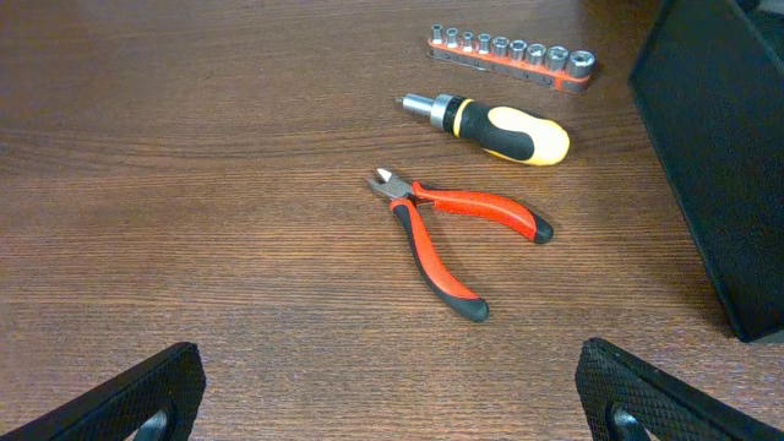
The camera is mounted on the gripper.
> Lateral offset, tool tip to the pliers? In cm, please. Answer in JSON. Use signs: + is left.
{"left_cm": -5.3}
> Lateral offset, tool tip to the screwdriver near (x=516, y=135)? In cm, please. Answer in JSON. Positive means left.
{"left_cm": -7.1}
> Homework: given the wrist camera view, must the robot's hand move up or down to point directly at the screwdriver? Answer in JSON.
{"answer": "up"}
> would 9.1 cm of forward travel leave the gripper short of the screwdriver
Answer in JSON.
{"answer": true}
